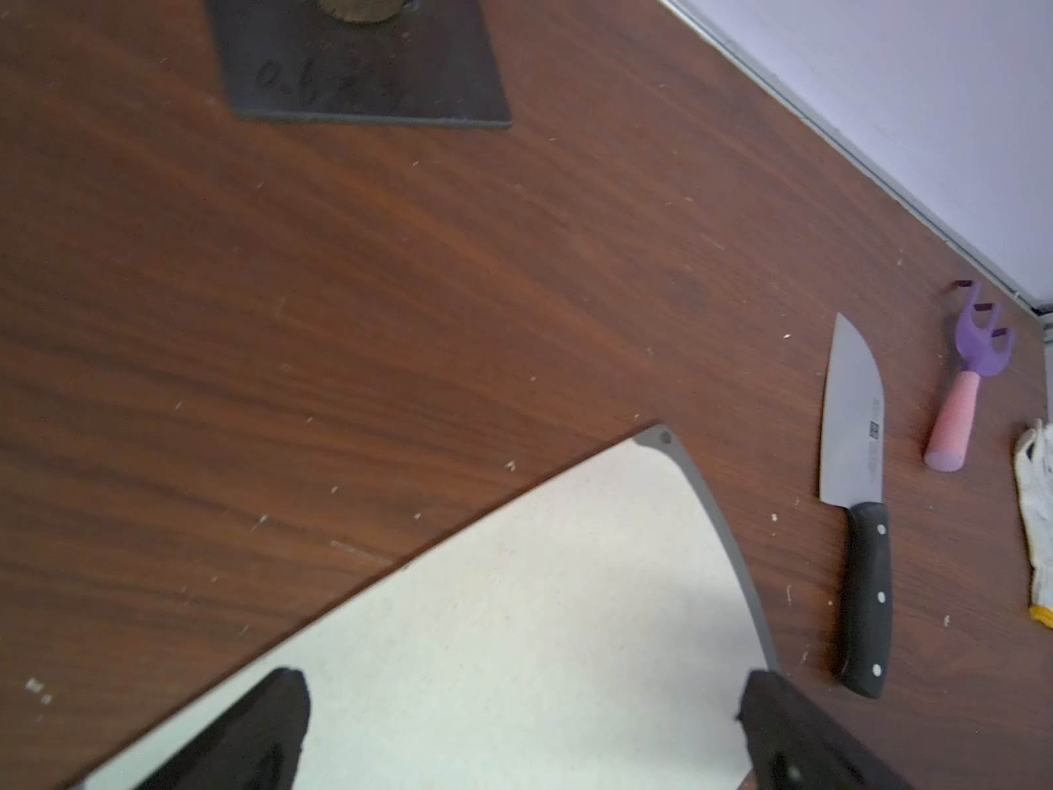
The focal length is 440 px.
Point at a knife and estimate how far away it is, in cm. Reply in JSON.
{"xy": [849, 486], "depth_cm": 33.7}
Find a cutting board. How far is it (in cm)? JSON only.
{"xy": [551, 656], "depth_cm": 22.8}
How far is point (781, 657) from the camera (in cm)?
29.2
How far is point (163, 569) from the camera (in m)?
0.174
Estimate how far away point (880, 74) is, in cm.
39.3
